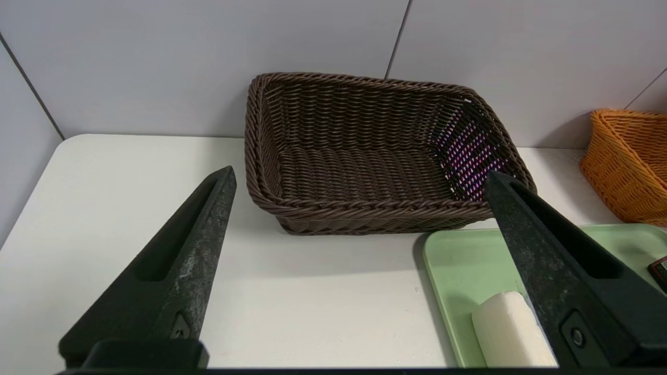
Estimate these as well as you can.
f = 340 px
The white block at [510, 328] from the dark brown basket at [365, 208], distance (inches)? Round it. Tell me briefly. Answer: About 7 inches, straight-line.
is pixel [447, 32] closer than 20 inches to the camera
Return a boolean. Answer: True
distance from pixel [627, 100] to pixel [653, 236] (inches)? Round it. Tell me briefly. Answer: Close to 8 inches.
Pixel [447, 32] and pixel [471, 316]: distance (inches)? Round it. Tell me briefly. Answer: 13 inches or so.
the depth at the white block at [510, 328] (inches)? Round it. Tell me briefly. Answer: Around 11 inches.
